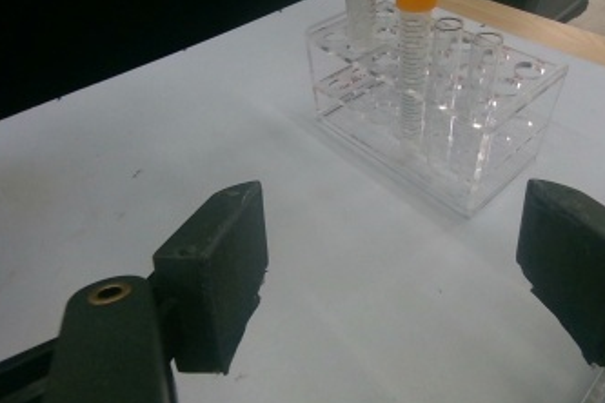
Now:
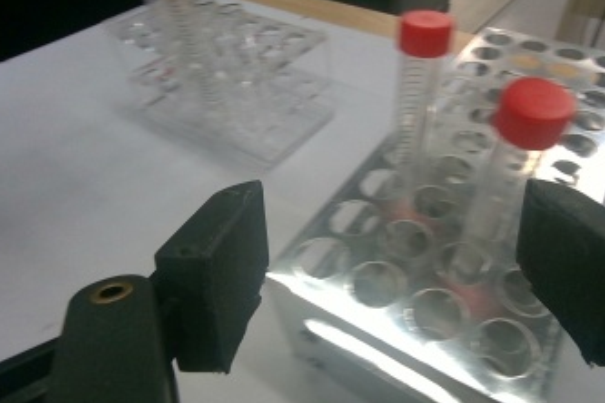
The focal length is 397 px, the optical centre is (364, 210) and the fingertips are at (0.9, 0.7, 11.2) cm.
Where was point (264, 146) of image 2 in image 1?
[464, 189]
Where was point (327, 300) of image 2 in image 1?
out of view
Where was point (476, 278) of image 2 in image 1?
out of view
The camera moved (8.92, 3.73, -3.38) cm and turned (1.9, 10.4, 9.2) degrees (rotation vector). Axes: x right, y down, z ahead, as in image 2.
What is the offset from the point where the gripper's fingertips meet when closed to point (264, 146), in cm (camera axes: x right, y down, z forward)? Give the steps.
In image 1: (464, 189)
Lens distortion: small
With the camera's turn undone = (464, 189) rotated by (-1.9, -10.4, -9.2) degrees = (387, 193)
Shift in x = 387 − 264 = 123 px
Pixels from centre = 387 − 364 = 23 px
Depth = (focal length × move right − pixels from centre × move ahead) / shift = (397 × 8.92 − 23 × (-3.38)) / 123 = (3541.24 − (-77.74)) / 123 = 3618.98 / 123 = 29.4 cm
Right of the camera = (x − centre x) × depth / focal length = (264 − 364) × 29.4 / 397 = -7.4 cm
Down from the camera = (y − centre y) × depth / focal length = (146 − 210) × 29.4 / 397 = -4.7 cm
From the fingertips = (right, down, depth) − fingertips = (-7.4, -4.7, 29.4) − (0.9, 0.7, 11.2) = (-8.3, -5.4, 18.2) cm
Between the fingers? no
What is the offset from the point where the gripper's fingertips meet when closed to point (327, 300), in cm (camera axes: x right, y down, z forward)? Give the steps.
In image 1: out of view, so can't triangulate
Depth ≈ 13.9 cm
Right of the camera = (x − centre x) × depth / focal length = (327 − 364) × 13.9 / 397 = -1.3 cm
Down from the camera = (y − centre y) × depth / focal length = (300 − 210) × 13.9 / 397 = 3.2 cm
From the fingertips = (right, down, depth) − fingertips = (-1.3, 3.2, 13.9) − (0.9, 0.7, 11.2) = (-2.2, 2.5, 2.7) cm
Between the fingers? no
